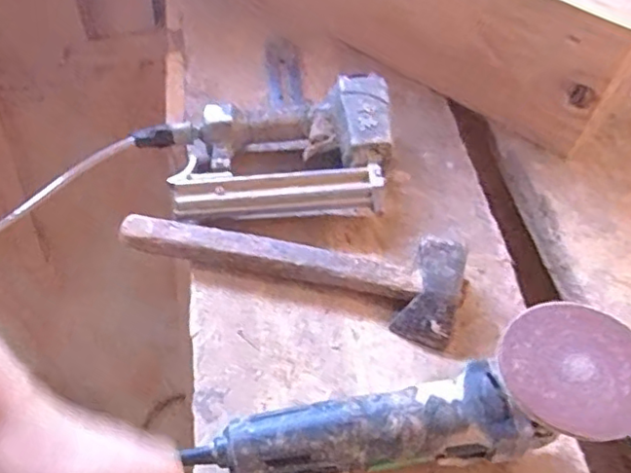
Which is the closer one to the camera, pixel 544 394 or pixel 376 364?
pixel 544 394

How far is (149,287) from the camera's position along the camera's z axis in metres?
1.473

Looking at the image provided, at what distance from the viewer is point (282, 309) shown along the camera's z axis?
1.833ft

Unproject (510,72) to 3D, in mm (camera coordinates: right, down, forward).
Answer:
(204, -173, 718)

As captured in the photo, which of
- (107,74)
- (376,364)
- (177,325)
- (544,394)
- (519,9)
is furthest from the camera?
(107,74)

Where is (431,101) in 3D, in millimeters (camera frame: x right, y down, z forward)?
(134, -159, 782)

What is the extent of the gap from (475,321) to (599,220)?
18.8 cm

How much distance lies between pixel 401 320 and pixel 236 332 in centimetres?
14.8

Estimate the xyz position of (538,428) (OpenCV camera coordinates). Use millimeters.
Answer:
(155, 139, 446)

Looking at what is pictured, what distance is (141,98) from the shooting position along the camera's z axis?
6.560ft

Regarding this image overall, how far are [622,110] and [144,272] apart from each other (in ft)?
3.526

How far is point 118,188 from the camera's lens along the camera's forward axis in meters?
1.535

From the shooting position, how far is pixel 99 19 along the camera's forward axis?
192.0cm

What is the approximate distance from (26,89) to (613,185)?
1.766 meters

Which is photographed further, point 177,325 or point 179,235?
point 177,325

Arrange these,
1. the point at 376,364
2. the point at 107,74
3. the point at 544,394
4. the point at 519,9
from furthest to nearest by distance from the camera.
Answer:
the point at 107,74, the point at 519,9, the point at 376,364, the point at 544,394

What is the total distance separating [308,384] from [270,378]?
0.033 meters

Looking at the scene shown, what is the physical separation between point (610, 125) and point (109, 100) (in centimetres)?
164.2

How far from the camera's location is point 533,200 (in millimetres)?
696

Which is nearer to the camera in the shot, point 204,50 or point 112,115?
point 204,50

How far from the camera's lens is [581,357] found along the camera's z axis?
43.1cm

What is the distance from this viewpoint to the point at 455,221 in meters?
0.655

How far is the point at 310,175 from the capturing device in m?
0.616
